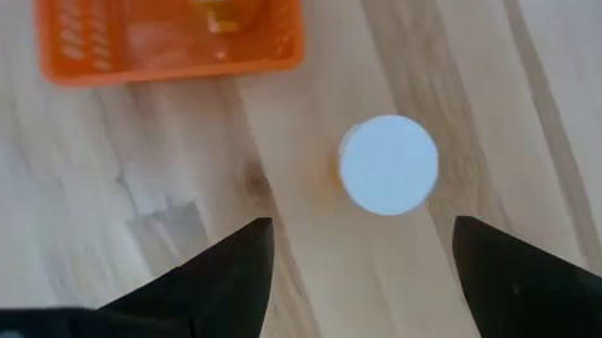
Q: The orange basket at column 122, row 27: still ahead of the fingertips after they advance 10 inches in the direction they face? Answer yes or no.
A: no
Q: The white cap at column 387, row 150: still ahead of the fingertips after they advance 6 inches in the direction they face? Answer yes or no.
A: no
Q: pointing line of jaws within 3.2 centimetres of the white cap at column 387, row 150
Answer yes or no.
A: yes
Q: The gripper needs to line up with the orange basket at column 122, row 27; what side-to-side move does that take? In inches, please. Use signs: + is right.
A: -5.0
